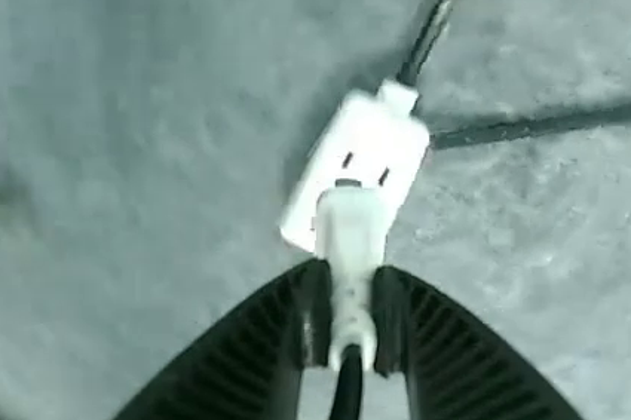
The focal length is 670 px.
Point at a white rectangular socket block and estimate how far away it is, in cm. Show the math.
Pixel: (373, 143)
Endpoints: (313, 149), (407, 193)
Size in pixels = √((407 − 313)² + (193 − 149)²) = 104 px
True size ≈ 3.1 cm
Depth = focal length × true size ÷ size in pixels = 670 × 3.1 ÷ 104 = 20.0 cm
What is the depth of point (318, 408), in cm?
22.9
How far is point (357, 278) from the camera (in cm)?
12.6
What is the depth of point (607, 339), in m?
0.232
